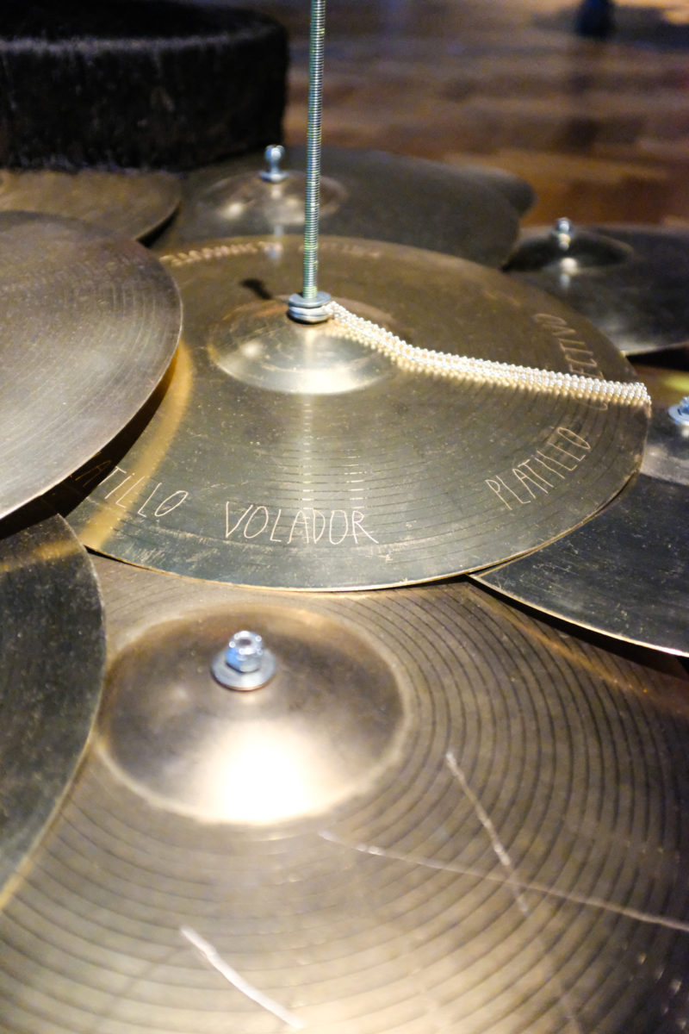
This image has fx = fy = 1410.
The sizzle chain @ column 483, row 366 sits 84.4cm from the camera.
